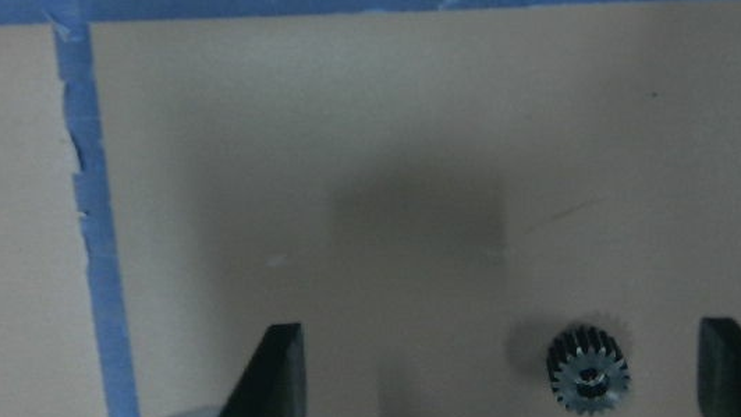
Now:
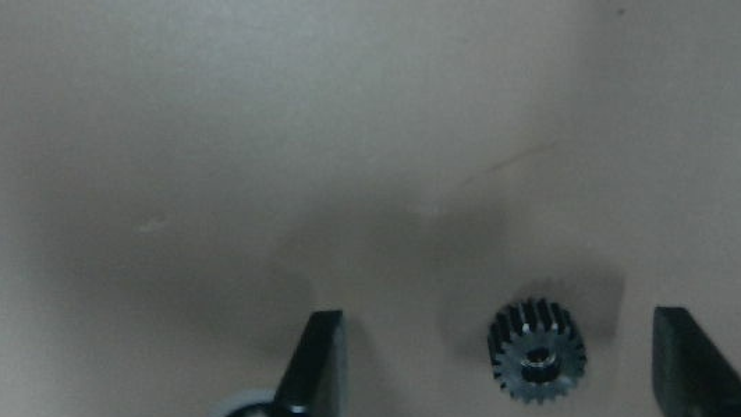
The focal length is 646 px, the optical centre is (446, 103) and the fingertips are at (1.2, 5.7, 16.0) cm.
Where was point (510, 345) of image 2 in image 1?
[566, 365]
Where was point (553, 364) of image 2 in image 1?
[602, 382]
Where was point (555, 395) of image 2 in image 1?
[603, 408]
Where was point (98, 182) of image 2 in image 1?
[239, 224]
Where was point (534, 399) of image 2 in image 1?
[586, 411]
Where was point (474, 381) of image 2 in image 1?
[535, 395]
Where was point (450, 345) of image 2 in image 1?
[514, 365]
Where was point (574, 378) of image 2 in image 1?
[620, 394]
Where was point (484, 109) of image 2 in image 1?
[543, 171]
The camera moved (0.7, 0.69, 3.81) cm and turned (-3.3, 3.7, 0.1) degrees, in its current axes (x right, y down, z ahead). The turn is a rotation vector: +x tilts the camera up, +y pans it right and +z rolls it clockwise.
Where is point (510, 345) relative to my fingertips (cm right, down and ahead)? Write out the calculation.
In image 1: (566, 365)
Lens distortion: small
With the camera's turn undone = (566, 365) rotated by (3.3, -3.7, -0.1) degrees = (522, 320)
Shift in y = 320 − 345 = -25 px
Pixels from centre = 320 − 103 = 217 px
Depth = (focal length × move down − pixels from centre × move ahead) ÷ shift = (646 × 0.69 − 217 × 3.81) ÷ (-25) = (445.74 − 826.77) ÷ (-25) = -381.03 ÷ (-25) = 15.2 cm
Right of the camera = (x − centre x) × depth ÷ focal length = (510 − 446) × 15.2 ÷ 646 = 1.5 cm
Down from the camera = (y − centre y) × depth ÷ focal length = (345 − 103) × 15.2 ÷ 646 = 5.7 cm
From the fingertips = (right, down, depth) − fingertips = (1.5, 5.7, 15.2) − (1.2, 5.7, 16.0) = (0.3, 0.0, -0.8) cm
Between the fingers? yes
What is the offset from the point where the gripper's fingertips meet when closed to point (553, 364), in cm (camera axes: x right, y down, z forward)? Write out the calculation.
In image 1: (602, 382)
Lens distortion: small
With the camera's turn undone = (602, 382) rotated by (3.3, -3.7, -0.1) degrees = (556, 335)
Shift in y = 335 − 364 = -29 px
Pixels from centre = 335 − 103 = 232 px
Depth = (focal length × move down − pixels from centre × move ahead) ÷ shift = (646 × 0.69 − 232 × 3.81) ÷ (-29) = (445.74 − 883.92) ÷ (-29) = -438.18 ÷ (-29) = 15.1 cm
Right of the camera = (x − centre x) × depth ÷ focal length = (553 − 446) × 15.1 ÷ 646 = 2.5 cm
Down from the camera = (y − centre y) × depth ÷ focal length = (364 − 103) × 15.1 ÷ 646 = 6.1 cm
From the fingertips = (right, down, depth) − fingertips = (2.5, 6.1, 15.1) − (1.2, 5.7, 16.0) = (1.3, 0.4, -0.9) cm
Between the fingers? yes
